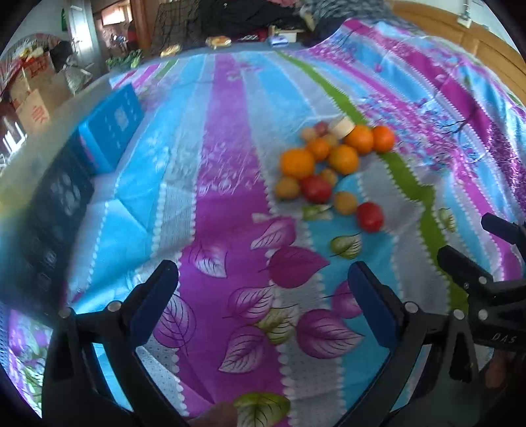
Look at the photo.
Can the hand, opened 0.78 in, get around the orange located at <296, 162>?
no
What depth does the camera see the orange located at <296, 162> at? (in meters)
0.200 m
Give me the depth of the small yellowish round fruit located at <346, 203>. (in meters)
0.183 m
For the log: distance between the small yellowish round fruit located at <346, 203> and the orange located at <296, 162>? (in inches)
2.5 in
